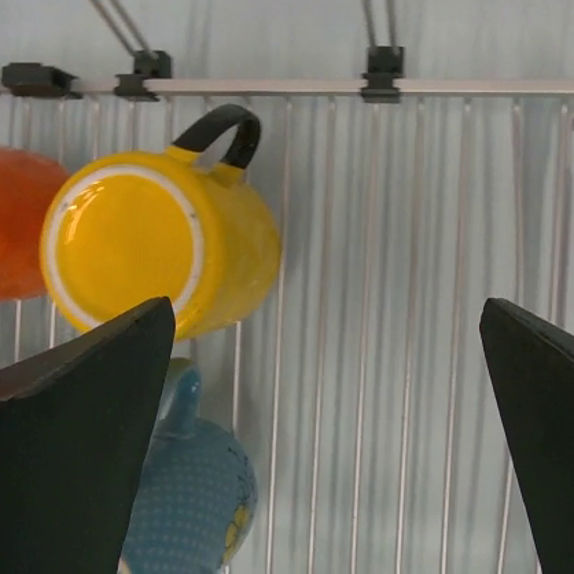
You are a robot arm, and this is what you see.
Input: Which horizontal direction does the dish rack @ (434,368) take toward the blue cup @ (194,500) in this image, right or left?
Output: left
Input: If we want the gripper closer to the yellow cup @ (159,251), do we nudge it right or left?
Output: left
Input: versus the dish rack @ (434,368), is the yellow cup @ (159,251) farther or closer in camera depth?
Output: closer
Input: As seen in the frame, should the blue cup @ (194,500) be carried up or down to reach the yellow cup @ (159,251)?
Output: up
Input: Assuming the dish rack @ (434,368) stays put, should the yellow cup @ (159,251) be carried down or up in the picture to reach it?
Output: down
